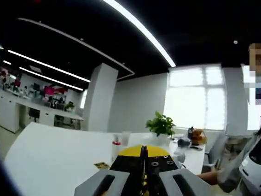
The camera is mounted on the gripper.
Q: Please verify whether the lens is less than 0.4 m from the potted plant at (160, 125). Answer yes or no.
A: No
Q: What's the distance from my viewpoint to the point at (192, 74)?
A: Maybe 2.29 m.
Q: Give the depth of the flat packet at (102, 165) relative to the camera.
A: Somewhere near 0.39 m.
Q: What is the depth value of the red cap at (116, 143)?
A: It's 0.46 m away.
